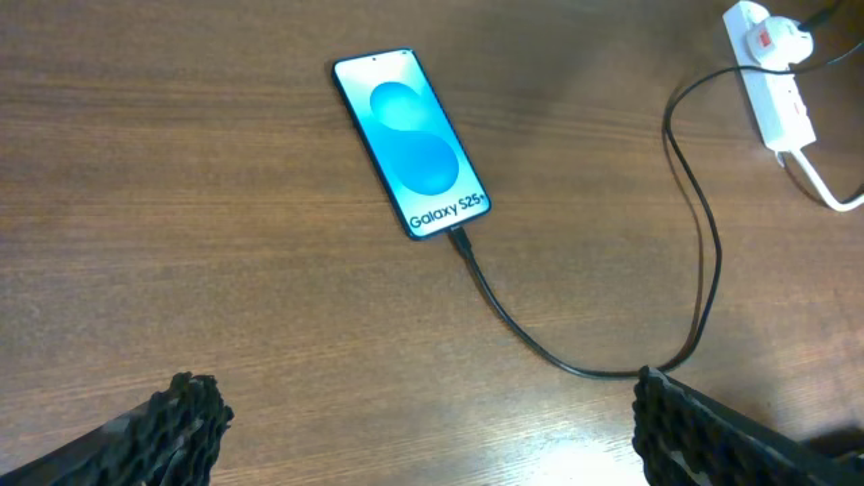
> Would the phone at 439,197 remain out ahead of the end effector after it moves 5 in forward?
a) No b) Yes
b
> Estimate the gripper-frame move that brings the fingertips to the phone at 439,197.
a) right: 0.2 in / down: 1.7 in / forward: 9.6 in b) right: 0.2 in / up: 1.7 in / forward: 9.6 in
a
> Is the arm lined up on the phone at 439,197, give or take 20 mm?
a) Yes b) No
b
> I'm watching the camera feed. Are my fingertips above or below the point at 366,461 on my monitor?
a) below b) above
b
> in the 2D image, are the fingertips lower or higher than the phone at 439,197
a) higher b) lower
b
